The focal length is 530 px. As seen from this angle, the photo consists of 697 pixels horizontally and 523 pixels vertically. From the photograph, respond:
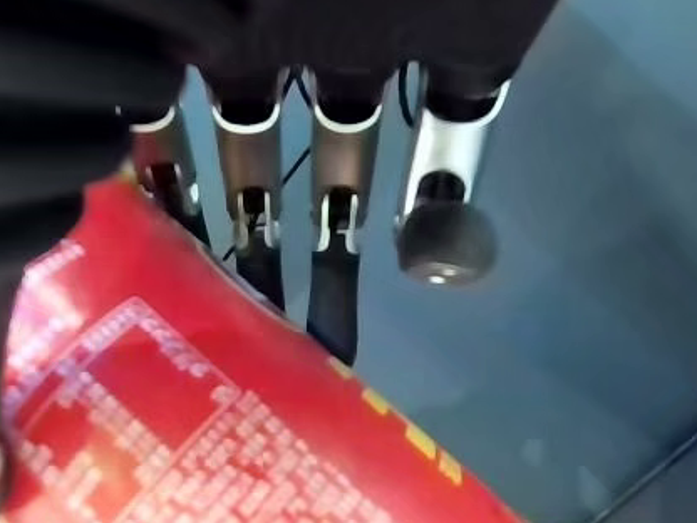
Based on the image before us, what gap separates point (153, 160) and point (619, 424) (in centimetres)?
30.8

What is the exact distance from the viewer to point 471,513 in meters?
0.094

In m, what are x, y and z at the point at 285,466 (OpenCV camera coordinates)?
(-0.011, 0.036, 0.088)

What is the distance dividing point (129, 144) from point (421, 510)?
7.5 centimetres

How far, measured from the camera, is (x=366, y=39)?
0.077m

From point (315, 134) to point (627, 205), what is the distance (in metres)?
0.274

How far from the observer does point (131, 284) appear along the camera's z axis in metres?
0.098

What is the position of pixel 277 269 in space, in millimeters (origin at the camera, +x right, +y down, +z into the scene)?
(-23, 2, 169)

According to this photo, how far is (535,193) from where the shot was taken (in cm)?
35.0

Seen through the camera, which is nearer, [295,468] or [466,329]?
[295,468]

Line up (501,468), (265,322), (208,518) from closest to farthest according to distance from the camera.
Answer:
(208,518) < (265,322) < (501,468)

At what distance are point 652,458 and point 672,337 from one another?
0.236ft

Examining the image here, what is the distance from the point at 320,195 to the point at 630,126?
0.918 feet

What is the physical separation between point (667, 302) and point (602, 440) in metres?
0.090

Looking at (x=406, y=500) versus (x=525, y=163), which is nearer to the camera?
(x=406, y=500)

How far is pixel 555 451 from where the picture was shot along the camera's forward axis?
323mm

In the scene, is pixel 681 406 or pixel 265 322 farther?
pixel 681 406

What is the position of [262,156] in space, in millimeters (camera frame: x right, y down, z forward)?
(-23, -27, 140)

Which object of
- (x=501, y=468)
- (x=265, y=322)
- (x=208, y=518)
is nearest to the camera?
(x=208, y=518)

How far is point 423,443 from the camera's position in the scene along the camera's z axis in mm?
103

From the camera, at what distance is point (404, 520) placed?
0.089 m

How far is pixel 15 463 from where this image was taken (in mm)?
82

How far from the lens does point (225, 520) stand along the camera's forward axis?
0.272 ft
